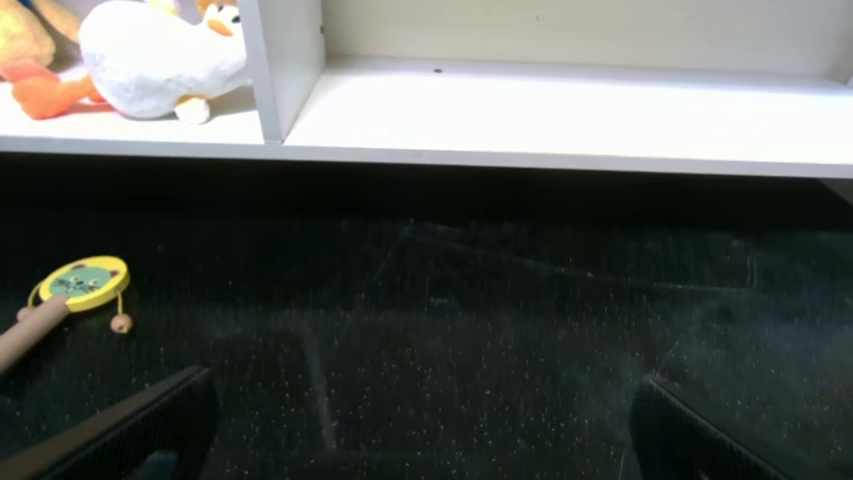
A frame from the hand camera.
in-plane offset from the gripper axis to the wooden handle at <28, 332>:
Left by 23.6 cm; down by 9.3 cm.
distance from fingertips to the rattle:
29.9 cm.
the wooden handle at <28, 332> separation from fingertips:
28.2 cm.
